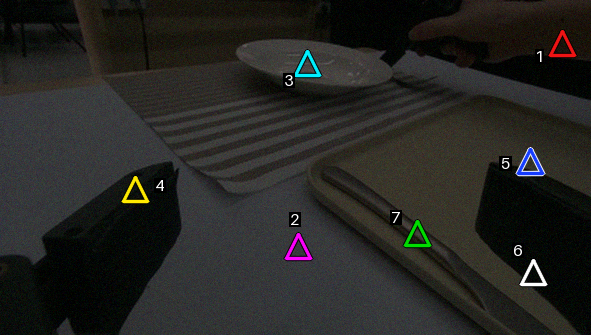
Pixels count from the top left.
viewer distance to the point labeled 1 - 0.352 metres
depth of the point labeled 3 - 0.477 metres
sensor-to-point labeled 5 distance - 0.303 metres
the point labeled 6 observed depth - 0.076 metres
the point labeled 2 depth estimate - 0.181 metres
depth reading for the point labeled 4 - 0.070 metres
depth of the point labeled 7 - 0.188 metres
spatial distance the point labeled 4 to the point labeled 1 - 0.473 metres
